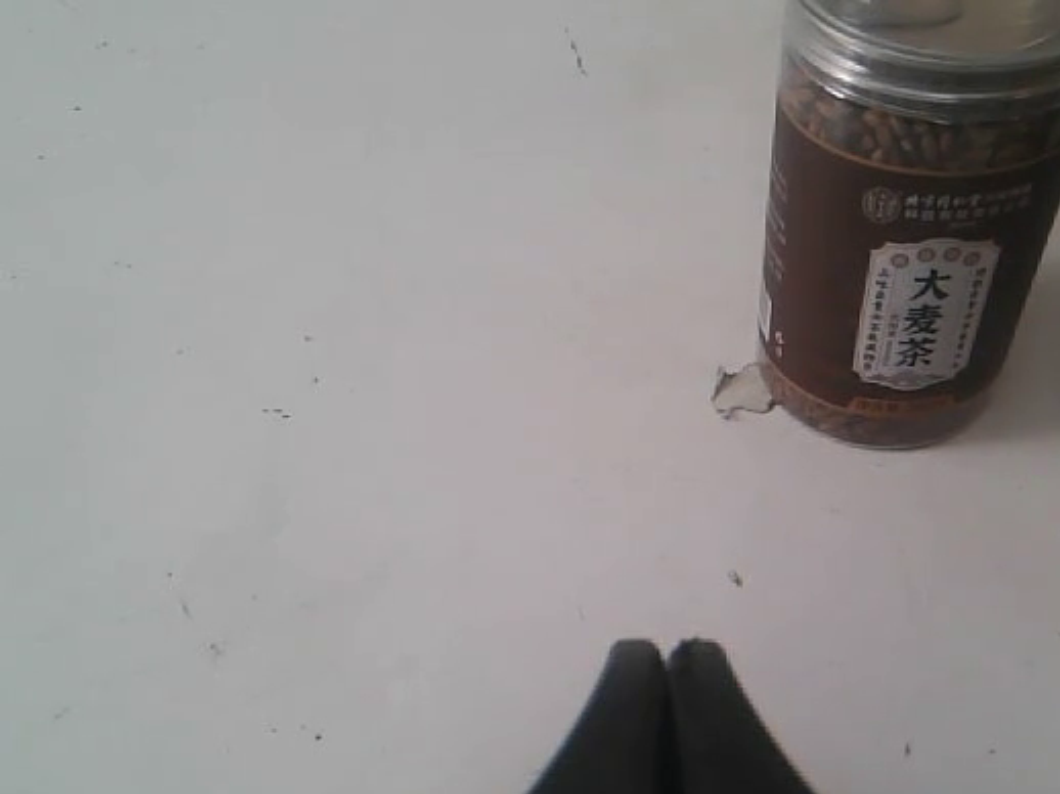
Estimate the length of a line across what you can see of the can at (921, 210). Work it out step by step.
True span ≈ 6.9 cm
Opposite edges: (767, 183), (1047, 232)
Span in the image = √((1047 − 767)² + (232 − 183)²) = 284 px
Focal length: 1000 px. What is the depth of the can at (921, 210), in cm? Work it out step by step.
Depth = focal length × true span ÷ span in the image = 1000 × 6.9 ÷ 284 = 24.3 cm
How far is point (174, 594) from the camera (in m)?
0.264
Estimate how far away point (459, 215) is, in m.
0.376
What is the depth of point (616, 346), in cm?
32.8
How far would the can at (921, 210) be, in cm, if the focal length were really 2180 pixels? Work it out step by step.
Depth = focal length × true span ÷ span in the image = 2180 × 6.9 ÷ 284 = 53.0 cm
